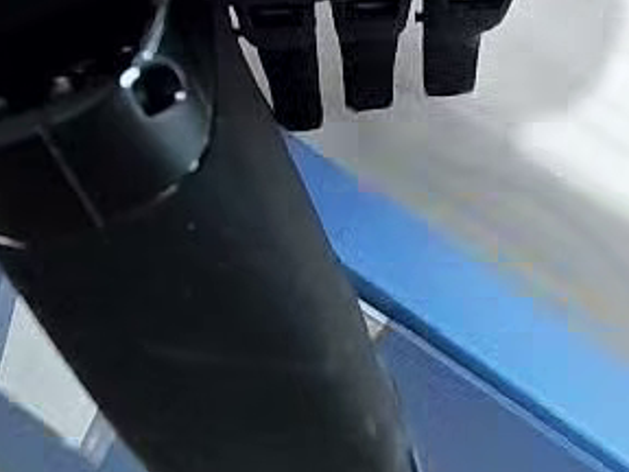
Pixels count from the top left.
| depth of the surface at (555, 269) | 25 cm. |
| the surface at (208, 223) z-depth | 6 cm. |
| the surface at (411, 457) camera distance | 11 cm. |
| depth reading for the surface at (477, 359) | 14 cm. |
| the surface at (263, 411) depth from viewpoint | 8 cm. |
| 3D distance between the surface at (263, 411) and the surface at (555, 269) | 19 cm. |
